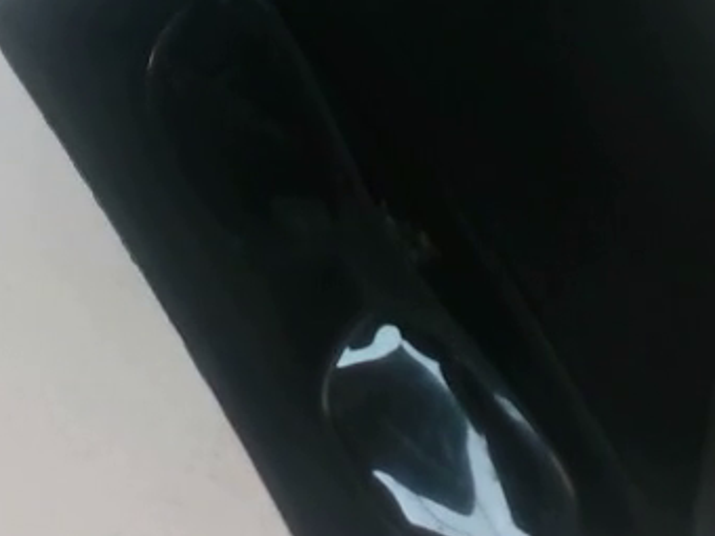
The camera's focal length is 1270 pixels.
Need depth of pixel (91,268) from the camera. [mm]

330

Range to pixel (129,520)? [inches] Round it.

13

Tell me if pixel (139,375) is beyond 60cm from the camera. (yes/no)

no

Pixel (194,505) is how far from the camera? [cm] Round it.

33

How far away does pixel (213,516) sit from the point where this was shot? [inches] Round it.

13

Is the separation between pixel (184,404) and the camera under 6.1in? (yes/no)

no

